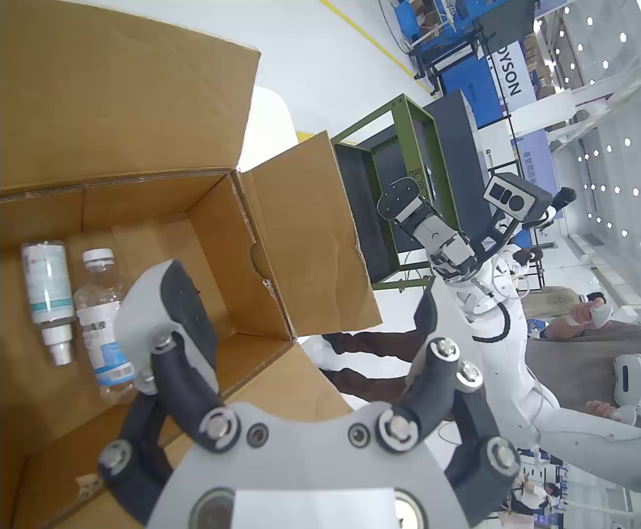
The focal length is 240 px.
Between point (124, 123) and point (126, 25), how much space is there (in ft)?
0.202

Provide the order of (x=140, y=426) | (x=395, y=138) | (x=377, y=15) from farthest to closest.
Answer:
(x=377, y=15) → (x=395, y=138) → (x=140, y=426)

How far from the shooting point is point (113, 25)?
128mm

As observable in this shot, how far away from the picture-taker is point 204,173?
0.862 feet

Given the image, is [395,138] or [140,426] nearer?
[140,426]

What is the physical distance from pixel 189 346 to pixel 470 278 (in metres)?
0.374

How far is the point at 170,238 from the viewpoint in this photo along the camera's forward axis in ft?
1.213

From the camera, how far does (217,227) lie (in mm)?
348

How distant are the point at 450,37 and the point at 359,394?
5.164 m

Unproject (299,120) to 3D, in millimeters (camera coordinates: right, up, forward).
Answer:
(-83, 978, 1578)

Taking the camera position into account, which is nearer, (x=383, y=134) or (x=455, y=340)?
(x=455, y=340)

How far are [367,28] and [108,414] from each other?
3971 mm

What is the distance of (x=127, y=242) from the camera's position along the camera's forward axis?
32.8 cm

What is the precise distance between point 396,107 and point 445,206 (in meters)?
0.494

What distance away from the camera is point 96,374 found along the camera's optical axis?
0.257m

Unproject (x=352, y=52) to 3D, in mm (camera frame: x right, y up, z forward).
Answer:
(407, 2150, 2296)

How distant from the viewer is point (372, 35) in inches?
108.65

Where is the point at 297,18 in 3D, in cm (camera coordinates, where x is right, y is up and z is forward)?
(-11.1, 189.6, 171.3)

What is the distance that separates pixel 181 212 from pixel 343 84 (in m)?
2.344

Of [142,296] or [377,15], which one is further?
[377,15]

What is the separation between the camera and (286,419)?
0.850 feet

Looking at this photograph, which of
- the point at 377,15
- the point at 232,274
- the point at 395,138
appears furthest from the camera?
the point at 377,15

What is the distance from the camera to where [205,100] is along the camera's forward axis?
0.196m
